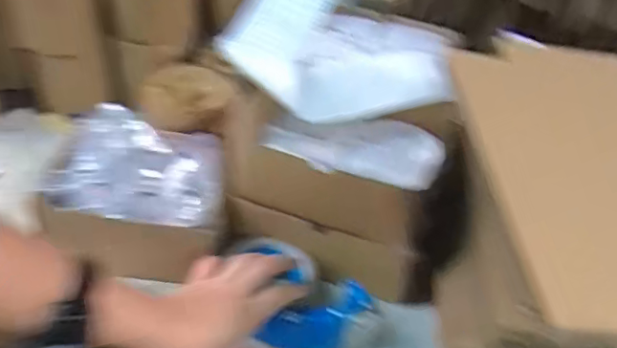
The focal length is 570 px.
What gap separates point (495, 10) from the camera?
0.668 m

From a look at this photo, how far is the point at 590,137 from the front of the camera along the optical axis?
50.8 centimetres

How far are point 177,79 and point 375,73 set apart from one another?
0.845ft

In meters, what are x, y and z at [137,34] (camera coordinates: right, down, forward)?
(-0.226, -0.184, 0.746)

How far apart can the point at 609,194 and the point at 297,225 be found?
0.298m

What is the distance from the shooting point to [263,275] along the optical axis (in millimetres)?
514

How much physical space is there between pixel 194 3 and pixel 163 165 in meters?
0.249

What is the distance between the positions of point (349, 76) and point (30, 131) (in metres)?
0.467

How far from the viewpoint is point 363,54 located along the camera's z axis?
2.164ft

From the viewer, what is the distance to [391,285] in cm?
59.5

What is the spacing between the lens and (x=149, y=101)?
71.4cm

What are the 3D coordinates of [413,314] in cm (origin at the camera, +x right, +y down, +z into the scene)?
(11.0, 14.7, 59.4)

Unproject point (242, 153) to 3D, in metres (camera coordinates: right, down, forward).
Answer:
(-0.072, -0.022, 0.613)

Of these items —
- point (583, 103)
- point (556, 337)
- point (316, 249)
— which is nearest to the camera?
point (556, 337)

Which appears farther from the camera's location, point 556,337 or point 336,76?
point 336,76

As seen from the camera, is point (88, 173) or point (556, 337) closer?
point (556, 337)

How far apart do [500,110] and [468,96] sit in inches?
1.40

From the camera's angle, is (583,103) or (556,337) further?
(583,103)

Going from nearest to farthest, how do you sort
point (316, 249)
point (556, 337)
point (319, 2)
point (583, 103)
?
point (556, 337) < point (583, 103) < point (316, 249) < point (319, 2)

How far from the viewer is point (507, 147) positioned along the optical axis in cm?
51.0

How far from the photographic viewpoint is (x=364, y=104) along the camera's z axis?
0.591 m

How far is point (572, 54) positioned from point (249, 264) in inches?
13.58

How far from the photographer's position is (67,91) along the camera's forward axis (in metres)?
0.797
